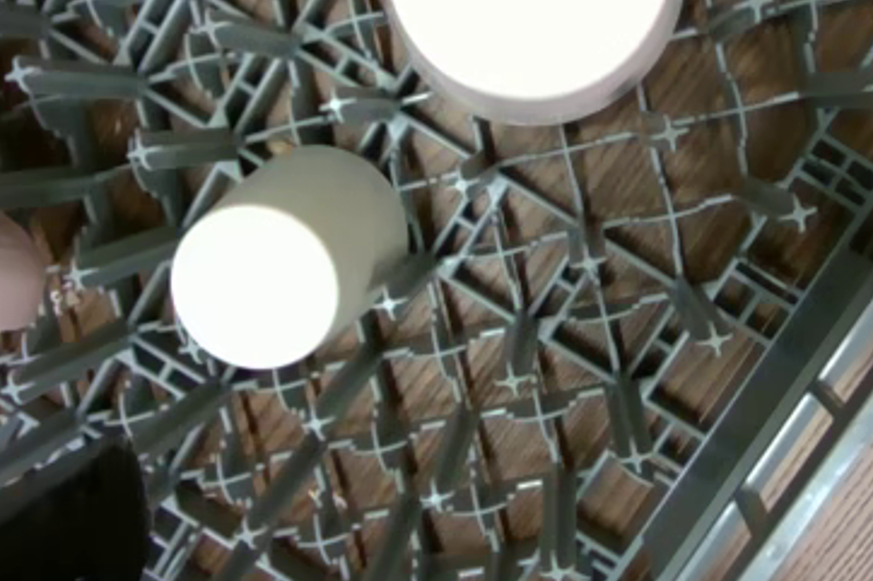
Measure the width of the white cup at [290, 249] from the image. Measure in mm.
60 mm
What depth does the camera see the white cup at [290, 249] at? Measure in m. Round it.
0.26 m
